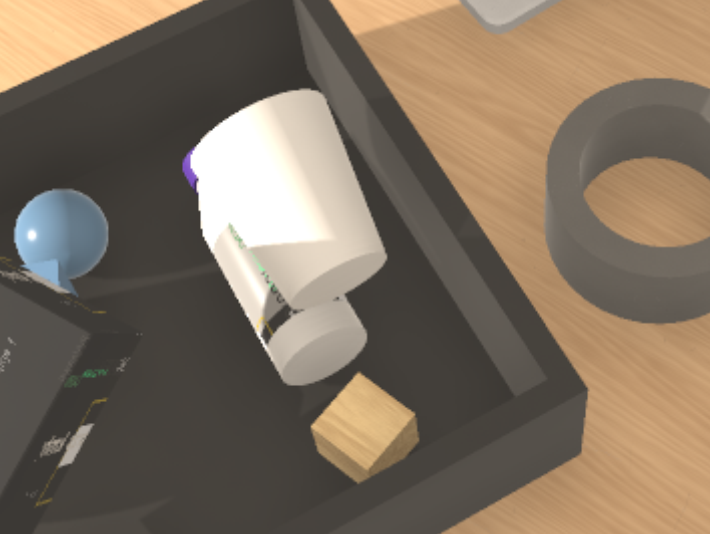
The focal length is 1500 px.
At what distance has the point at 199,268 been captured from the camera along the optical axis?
2.388ft

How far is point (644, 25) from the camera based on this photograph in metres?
0.774

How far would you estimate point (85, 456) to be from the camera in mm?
689

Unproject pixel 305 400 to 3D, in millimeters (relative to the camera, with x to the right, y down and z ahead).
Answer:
(-22, 61, 691)

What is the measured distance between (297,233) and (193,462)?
0.125 m

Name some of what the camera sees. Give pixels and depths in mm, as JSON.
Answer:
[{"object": "ball", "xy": [63, 231], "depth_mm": 698}]

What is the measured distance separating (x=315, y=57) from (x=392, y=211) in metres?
0.086

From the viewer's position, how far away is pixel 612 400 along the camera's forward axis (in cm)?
68.0

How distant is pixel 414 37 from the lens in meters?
0.783

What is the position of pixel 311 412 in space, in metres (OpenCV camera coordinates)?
(-0.019, 0.066, 0.688)

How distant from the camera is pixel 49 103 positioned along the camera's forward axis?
0.700 m

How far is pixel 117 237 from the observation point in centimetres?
74.0

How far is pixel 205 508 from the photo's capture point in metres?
0.672
